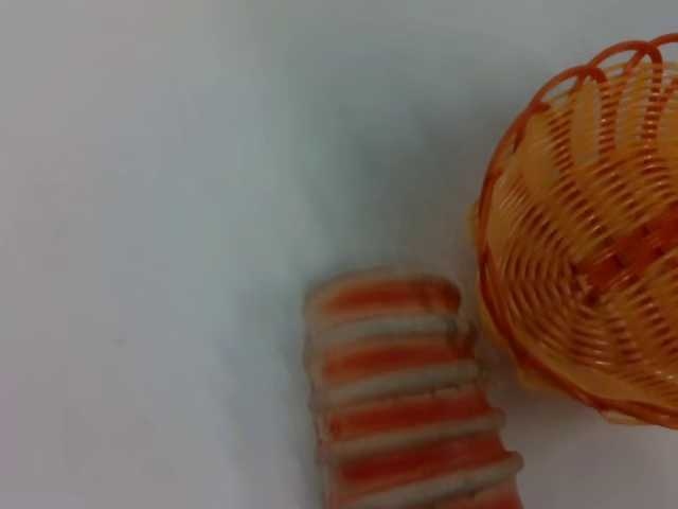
Prompt: Next: the point at [190, 467] or the point at [237, 143], which is closer to the camera?
Response: point at [190, 467]

Prompt: does the point at [339, 322] sit further than 40 centimeters away from the lens
Response: no

Prompt: does the camera sit more than 48 centimeters from the point at [139, 60]
Response: no

Prompt: Is the point at [369, 183] in excess of 20 centimeters from the lens?
Response: yes

Prompt: From the camera, how far is the point at [601, 160], in cm? Leave out the unit.
Response: 26.2

Prompt: distance camera the point at [446, 38]
(Unit: cm) Leave out the unit.
Response: 29.4

Prompt: how far between the point at [237, 143] and the point at [446, 38]
(Unit: cm) Leave out the unit.
Response: 11.3

